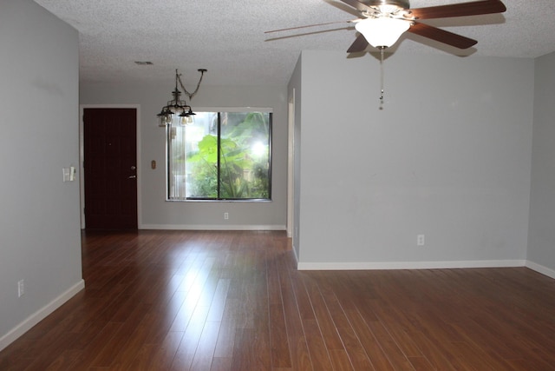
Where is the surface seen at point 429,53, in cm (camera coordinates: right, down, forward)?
(169, -146, 439)

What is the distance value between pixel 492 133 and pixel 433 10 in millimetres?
2878

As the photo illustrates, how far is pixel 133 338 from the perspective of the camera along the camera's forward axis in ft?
8.98

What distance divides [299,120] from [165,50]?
167 centimetres

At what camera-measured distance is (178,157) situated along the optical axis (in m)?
6.88

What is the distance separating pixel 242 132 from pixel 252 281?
3491 millimetres

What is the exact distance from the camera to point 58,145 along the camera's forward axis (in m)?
3.35

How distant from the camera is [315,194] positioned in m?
4.40

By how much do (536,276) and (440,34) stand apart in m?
3.13

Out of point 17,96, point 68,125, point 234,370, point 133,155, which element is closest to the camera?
point 234,370

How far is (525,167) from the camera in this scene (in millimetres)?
4602

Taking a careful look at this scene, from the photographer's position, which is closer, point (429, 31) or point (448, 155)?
point (429, 31)

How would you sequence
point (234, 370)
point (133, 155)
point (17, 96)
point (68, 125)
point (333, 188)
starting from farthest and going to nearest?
point (133, 155) > point (333, 188) > point (68, 125) > point (17, 96) > point (234, 370)

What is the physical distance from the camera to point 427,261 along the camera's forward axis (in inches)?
179

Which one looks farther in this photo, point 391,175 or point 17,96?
point 391,175

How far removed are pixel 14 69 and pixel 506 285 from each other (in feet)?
15.3

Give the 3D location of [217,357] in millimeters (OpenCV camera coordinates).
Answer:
(-380, 1083, 2490)

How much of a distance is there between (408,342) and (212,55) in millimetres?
3548

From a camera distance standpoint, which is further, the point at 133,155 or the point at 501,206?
the point at 133,155

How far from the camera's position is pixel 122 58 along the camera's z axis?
4738mm

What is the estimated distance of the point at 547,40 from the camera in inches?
151

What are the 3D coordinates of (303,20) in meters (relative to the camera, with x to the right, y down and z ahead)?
(0.22, -1.39, 3.33)

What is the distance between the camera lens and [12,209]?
2.71 metres
